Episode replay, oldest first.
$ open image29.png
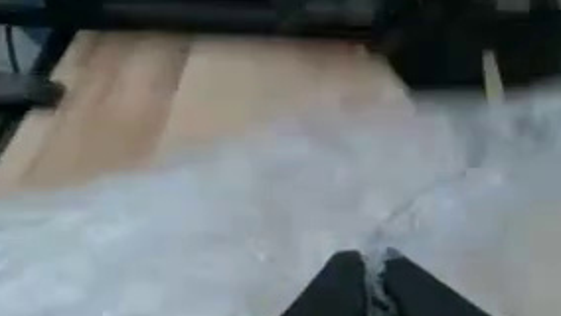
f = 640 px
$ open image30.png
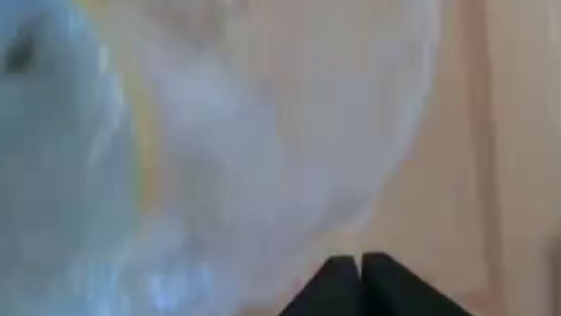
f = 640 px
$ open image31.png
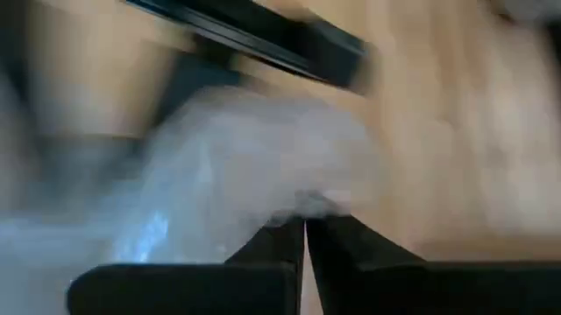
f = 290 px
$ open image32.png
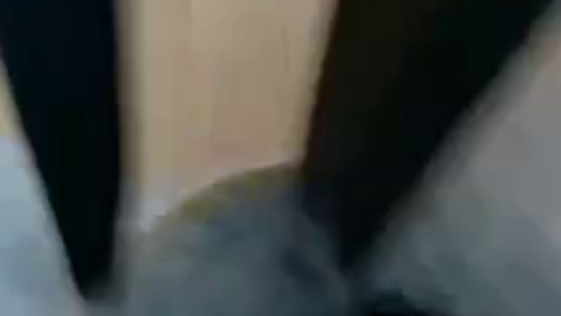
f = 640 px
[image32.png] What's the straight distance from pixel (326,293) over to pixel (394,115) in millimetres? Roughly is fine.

27 mm

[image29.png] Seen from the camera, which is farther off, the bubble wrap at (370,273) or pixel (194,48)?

pixel (194,48)

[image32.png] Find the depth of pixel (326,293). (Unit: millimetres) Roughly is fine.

86 mm

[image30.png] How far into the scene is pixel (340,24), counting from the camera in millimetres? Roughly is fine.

223 mm

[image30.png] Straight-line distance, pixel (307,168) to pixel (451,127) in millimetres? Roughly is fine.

60 mm

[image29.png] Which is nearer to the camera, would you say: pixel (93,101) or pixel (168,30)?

pixel (93,101)

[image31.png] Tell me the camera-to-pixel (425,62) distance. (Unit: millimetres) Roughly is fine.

334 mm

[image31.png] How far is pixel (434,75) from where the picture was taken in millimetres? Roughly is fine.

333 mm

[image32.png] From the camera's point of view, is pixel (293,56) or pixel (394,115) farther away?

pixel (293,56)

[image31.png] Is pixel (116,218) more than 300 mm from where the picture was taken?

no

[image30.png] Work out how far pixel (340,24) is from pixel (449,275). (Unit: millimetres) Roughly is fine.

100 mm

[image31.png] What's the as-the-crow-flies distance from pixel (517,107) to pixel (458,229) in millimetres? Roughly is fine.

191 mm

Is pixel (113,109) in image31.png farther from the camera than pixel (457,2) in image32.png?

yes

